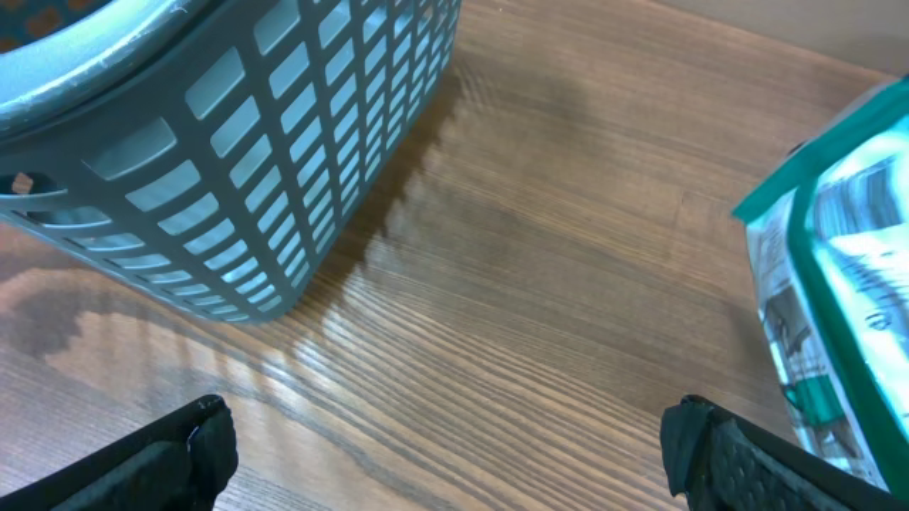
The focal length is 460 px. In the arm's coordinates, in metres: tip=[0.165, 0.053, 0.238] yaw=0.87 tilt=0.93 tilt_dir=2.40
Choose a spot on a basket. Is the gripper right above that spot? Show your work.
Basket: at (212, 156)
Going straight down, the gripper lands at: (431, 470)
Error right in the image ≈ -0.091 m
Error up in the image ≈ 0.100 m
Image right, in the arm's axes = (cos(yaw), sin(yaw)) = (cos(0.87), sin(0.87)) = (0.645, 0.764)
Image up, in the arm's axes = (-sin(yaw), cos(yaw)) = (-0.764, 0.645)
Move = error right * image right + error up * image up = -0.091 * (0.645, 0.764) + 0.100 * (-0.764, 0.645) = (-0.135, -0.005) m
Target = tip + move = (0.165, 0.053) + (-0.135, -0.005) = (0.030, 0.048) m
Length of the move = sqrt((-0.135)^2 + (-0.005)^2) = 0.135 m
Lined up (within 0.02 m)? 0.135 >= 0.02, so no
